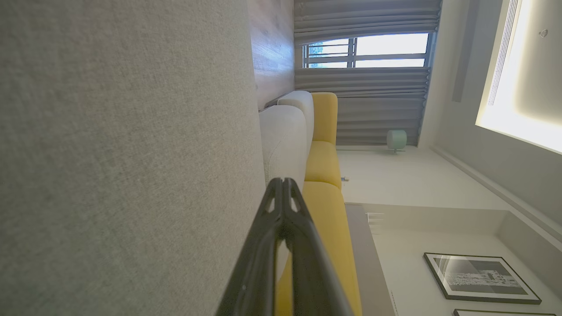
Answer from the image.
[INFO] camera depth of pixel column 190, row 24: 16.8 centimeters
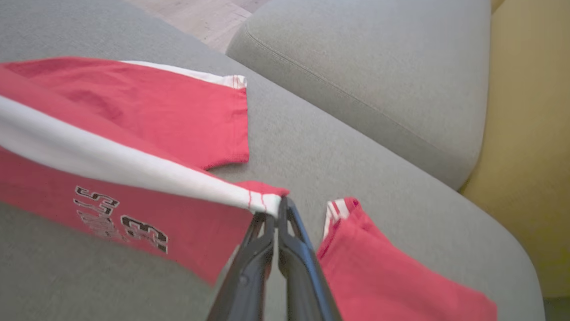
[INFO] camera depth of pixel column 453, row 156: 47.0 centimeters
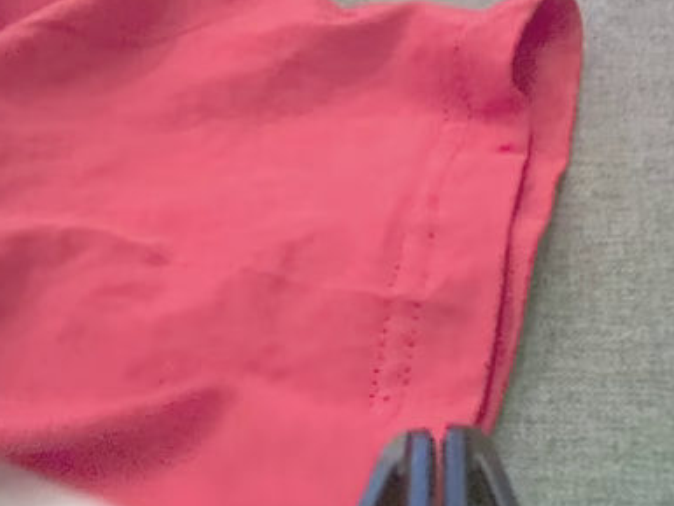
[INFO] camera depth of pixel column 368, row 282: 14.6 centimeters
